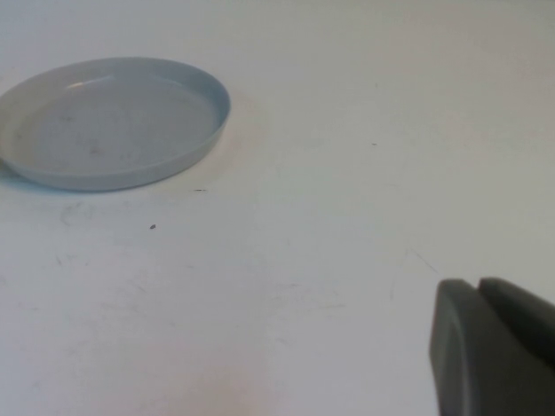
camera depth of the grey-blue plate at (107, 120): 44.6 cm
shallower of the point at (501, 104) and the point at (314, 278): the point at (314, 278)
depth at the point at (248, 408): 25.5 cm
